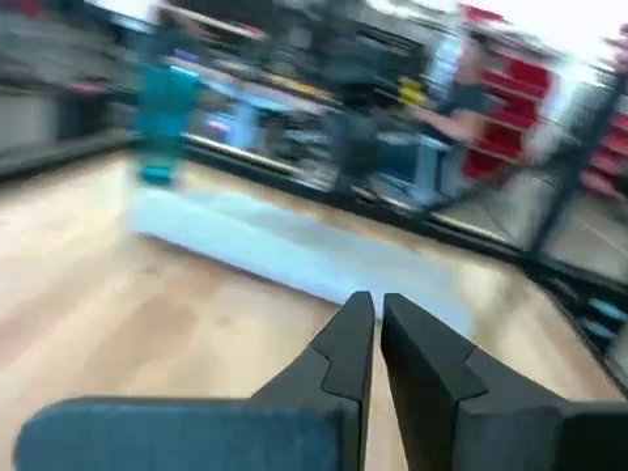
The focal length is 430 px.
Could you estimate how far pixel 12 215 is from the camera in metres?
0.450

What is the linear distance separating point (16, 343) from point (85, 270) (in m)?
0.105

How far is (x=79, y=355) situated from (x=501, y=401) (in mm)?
322

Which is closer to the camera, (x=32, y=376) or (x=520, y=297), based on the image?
(x=32, y=376)

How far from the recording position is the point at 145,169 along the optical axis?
25.01 inches

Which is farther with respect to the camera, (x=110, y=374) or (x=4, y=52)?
(x=4, y=52)

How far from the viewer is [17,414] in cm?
25.5

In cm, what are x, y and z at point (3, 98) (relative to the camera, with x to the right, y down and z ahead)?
(-246.8, -108.9, 349.9)

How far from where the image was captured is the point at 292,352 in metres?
0.368

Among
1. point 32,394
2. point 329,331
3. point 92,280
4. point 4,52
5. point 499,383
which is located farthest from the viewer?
point 4,52

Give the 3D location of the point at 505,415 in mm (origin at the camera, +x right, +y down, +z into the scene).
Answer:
(21, 20, 45)

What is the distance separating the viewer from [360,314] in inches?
3.56

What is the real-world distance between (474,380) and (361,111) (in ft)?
1.697

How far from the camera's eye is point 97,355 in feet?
1.018

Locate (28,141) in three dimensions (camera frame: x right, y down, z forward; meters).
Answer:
(-1.858, -0.610, 2.853)

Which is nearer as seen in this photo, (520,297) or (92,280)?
(92,280)

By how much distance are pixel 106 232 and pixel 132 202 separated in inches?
3.68

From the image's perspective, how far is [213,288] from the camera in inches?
16.69

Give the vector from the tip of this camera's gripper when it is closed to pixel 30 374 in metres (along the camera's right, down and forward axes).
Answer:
(-0.199, 0.070, 0.173)

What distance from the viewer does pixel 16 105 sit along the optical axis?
135.83 inches

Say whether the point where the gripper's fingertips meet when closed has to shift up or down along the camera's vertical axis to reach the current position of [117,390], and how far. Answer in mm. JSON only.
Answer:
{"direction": "down", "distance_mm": 83}

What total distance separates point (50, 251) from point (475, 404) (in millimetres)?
444

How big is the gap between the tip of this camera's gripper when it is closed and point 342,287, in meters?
0.349

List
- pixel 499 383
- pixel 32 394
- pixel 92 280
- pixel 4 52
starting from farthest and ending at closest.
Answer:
pixel 4 52 > pixel 92 280 > pixel 32 394 > pixel 499 383

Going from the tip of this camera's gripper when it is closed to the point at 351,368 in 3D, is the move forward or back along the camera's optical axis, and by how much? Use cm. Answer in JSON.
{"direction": "back", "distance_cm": 4.2}

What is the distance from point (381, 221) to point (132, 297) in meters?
0.494

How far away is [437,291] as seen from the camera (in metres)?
0.562
